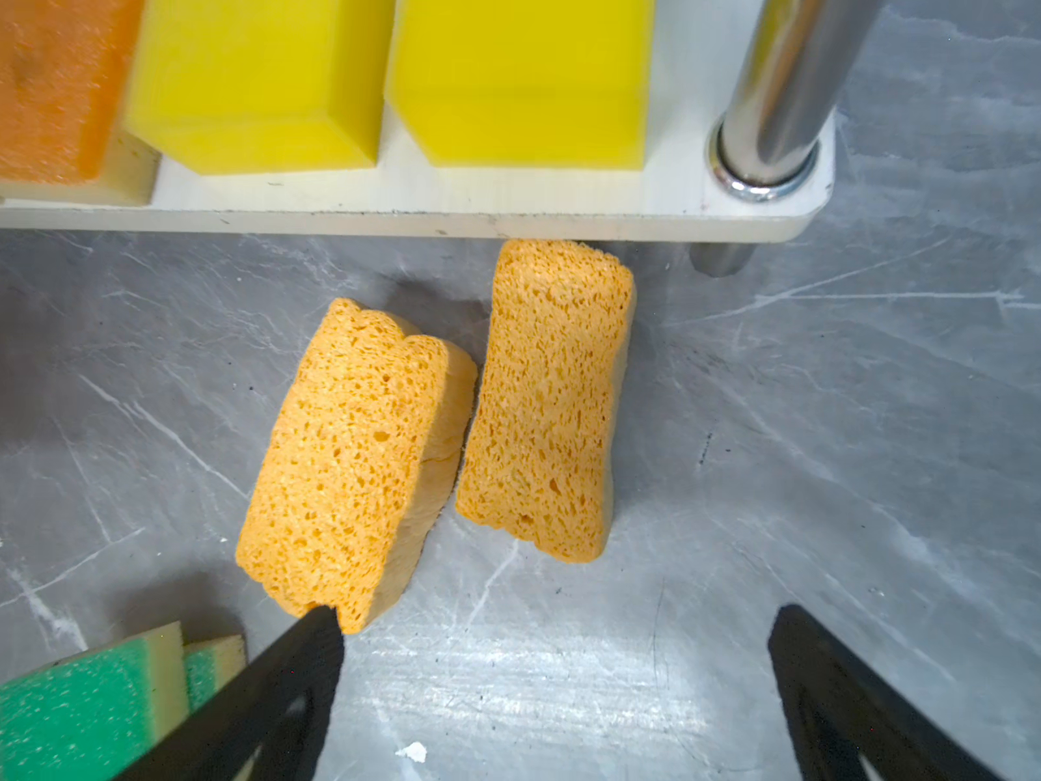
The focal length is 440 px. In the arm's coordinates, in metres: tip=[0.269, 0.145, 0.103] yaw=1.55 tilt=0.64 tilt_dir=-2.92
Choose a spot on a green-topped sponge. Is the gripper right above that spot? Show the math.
Green-topped sponge: pixel (75, 720)
Spot straight below the gripper: (588, 556)
Gap right in the image ≈ -0.194 m
Gap up in the image ≈ -0.059 m
Image right, in the arm's axes = (cos(yaw), sin(yaw)) = (cos(1.55), sin(1.55)) = (0.021, 1.000)
Image up, in the arm's axes = (-sin(yaw), cos(yaw)) = (-1.000, 0.021)
Move = gap right × image right + gap up × image up = -0.194 × (0.021, 1.000) + (-0.059) × (-1.000, 0.021) = (0.055, -0.195) m
New position = tip + move = (0.269, 0.145) + (0.055, -0.195) = (0.324, -0.050) m
Distance to move = √(0.055² + (-0.195)²) = 0.203 m
Lined up (within 0.02 m)? 0.203 ≥ 0.02, so no
